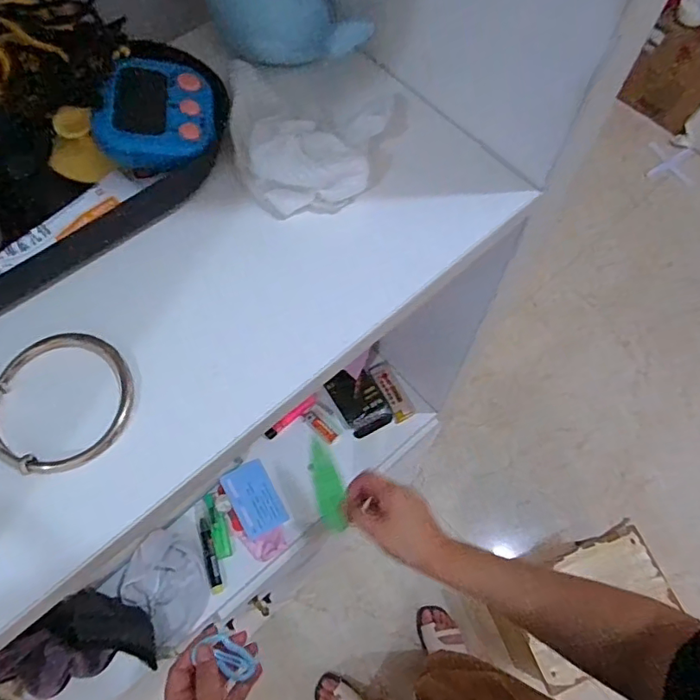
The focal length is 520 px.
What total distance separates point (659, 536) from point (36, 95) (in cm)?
160.5

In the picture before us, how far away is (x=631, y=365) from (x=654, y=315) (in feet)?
0.59

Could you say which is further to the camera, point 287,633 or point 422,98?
point 287,633

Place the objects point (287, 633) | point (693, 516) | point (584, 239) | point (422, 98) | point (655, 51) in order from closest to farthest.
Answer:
point (422, 98) < point (287, 633) < point (693, 516) < point (584, 239) < point (655, 51)

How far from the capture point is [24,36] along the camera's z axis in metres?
0.27

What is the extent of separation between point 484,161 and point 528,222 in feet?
4.98

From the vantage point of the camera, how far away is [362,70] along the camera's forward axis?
1.074 feet

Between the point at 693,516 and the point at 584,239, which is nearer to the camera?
the point at 693,516

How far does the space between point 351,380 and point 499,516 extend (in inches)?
36.92

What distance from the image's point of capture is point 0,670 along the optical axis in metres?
0.55

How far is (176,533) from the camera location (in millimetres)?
599

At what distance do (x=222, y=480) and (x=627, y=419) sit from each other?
4.346 ft

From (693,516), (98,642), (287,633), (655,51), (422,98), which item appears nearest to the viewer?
(422,98)

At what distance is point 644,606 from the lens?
16.66 inches

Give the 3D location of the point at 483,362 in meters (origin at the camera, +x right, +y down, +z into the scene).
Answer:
(0.391, 0.040, 1.543)

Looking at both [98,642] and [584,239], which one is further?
[584,239]

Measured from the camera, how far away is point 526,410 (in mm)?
1519

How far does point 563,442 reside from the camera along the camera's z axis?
1.55 m

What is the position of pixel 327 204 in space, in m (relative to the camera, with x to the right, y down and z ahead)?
(-0.012, -0.078, 0.286)

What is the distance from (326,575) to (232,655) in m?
0.92

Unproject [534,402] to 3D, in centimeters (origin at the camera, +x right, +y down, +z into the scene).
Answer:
(54.8, 15.8, 156.1)

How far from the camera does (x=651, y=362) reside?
1.60 m

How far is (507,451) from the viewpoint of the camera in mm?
1458
